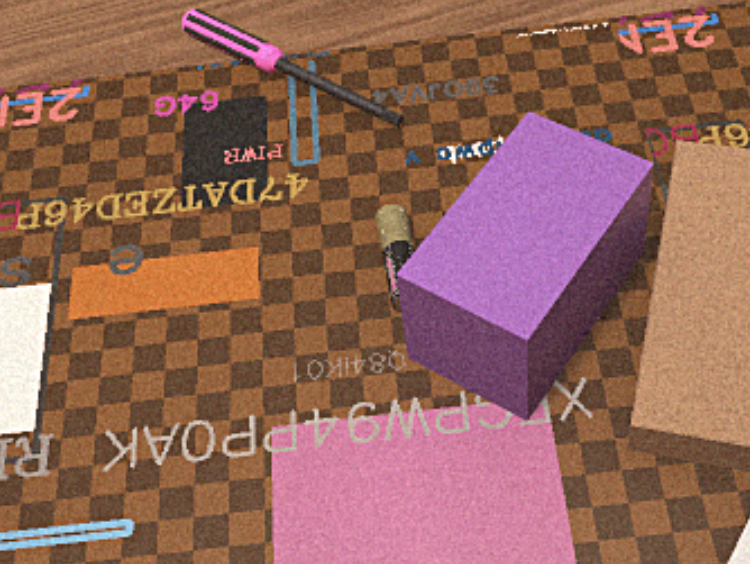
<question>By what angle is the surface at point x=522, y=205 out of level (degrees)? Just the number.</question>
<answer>0</answer>
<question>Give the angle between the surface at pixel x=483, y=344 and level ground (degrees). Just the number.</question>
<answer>90</answer>
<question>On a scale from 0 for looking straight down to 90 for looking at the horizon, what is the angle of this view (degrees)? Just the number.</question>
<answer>37</answer>
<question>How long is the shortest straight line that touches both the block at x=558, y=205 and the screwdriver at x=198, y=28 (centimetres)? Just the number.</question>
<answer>7.4</answer>
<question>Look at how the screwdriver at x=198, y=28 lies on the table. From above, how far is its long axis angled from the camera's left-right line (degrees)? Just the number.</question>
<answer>37</answer>
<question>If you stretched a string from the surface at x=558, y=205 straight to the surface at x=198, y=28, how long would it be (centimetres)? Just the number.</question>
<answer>24.4</answer>
